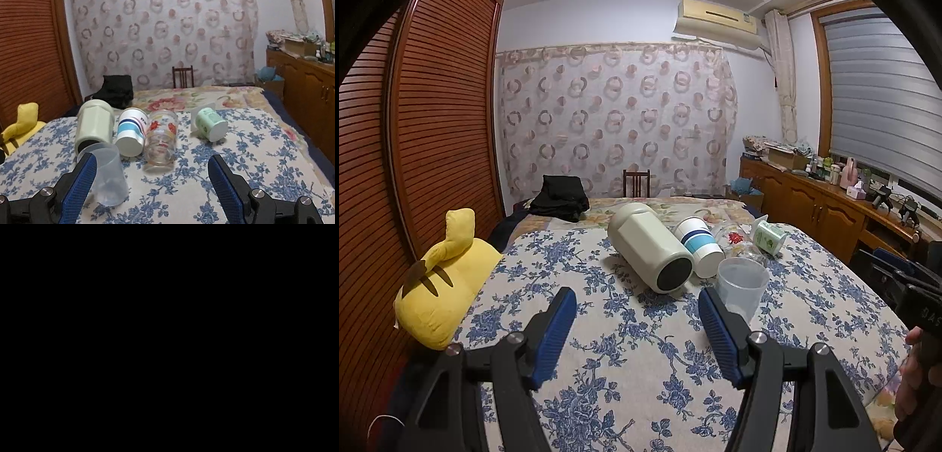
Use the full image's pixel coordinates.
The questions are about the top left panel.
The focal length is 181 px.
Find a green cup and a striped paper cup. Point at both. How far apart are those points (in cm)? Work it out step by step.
Green cup: pixel (210, 124), depth ≈ 33.0 cm
Striped paper cup: pixel (131, 131), depth ≈ 32.8 cm
Difference across the image ≈ 14.8 cm
Depth difference = 33.0 − 32.8 = 0.2 cm
Total distance = √(difference across the image² + depth difference²) = √(14.8² + 0.2²) = 14.8 cm
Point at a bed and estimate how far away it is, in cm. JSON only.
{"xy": [186, 220], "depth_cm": 19.6}
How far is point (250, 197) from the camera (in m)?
0.069
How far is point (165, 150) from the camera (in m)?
0.290
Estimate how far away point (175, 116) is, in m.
0.372
